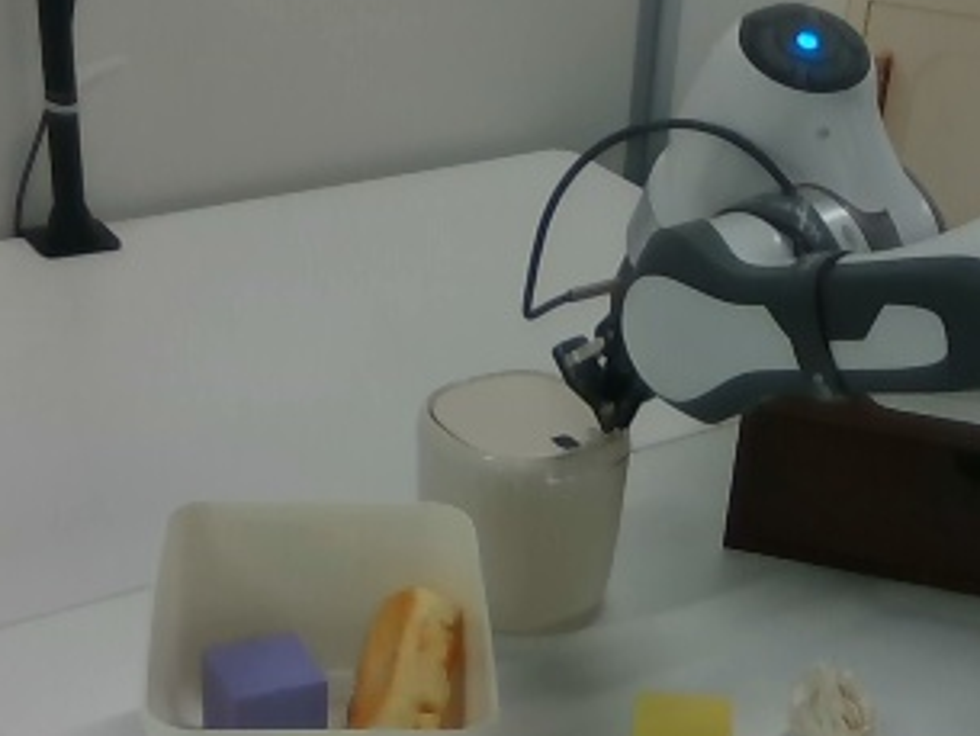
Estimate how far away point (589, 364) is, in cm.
120.3
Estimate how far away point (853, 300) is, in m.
0.875
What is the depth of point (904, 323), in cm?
85.8
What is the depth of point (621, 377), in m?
1.229
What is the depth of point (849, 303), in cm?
87.7
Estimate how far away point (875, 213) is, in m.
0.989
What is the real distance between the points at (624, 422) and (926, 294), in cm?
46.5
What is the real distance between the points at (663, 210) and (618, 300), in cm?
9.8
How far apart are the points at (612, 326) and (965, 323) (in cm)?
37.9
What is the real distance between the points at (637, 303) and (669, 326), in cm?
2.5
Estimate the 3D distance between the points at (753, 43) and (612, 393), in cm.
31.1
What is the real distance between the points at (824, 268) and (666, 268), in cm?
9.8
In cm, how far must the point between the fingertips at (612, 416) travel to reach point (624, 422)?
1.1
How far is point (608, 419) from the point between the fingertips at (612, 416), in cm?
1.9
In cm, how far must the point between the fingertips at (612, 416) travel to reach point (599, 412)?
2.6
